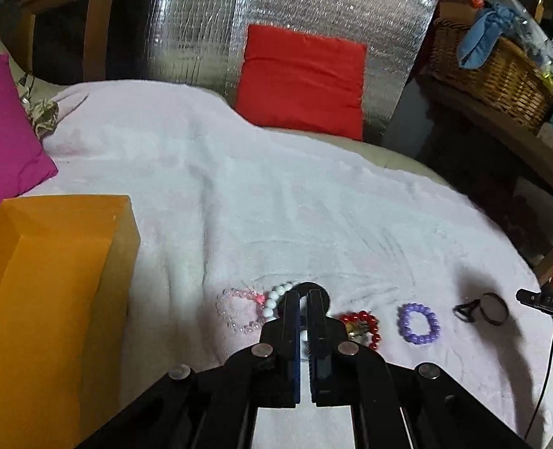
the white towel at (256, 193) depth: 37.2 centimetres
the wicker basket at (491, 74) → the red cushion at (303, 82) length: 55.1 centimetres
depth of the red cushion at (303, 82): 69.5 centimetres
